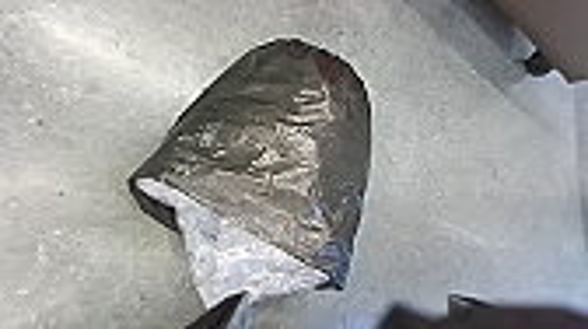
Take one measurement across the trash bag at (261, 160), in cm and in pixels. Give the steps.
Real size: about 31.7 cm
Edge pixels: (211, 87), (344, 280)
Size in pixels = sqrt((344 - 211)^2 + (280 - 87)^2) = 234 px
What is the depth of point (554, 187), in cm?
119.3
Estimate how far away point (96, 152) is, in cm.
44.8
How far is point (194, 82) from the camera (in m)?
0.528
